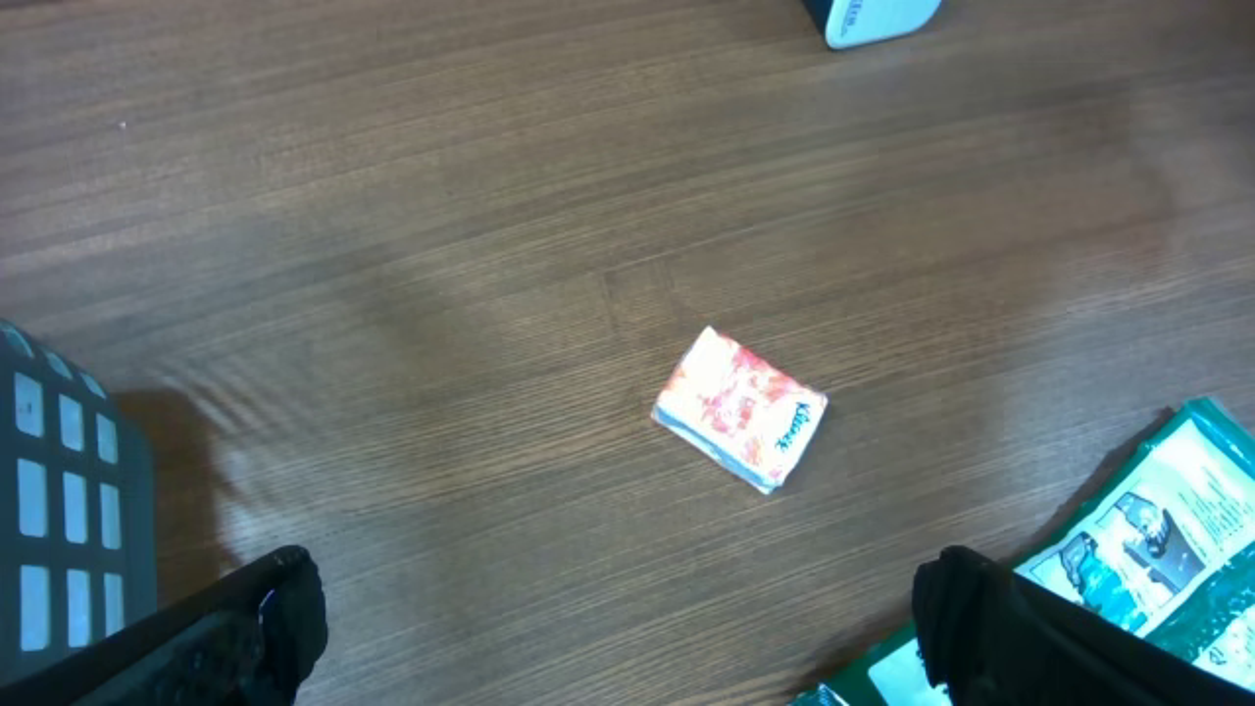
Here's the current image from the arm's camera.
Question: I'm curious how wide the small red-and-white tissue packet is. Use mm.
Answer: 74 mm.

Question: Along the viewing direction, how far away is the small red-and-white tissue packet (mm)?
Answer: 316 mm.

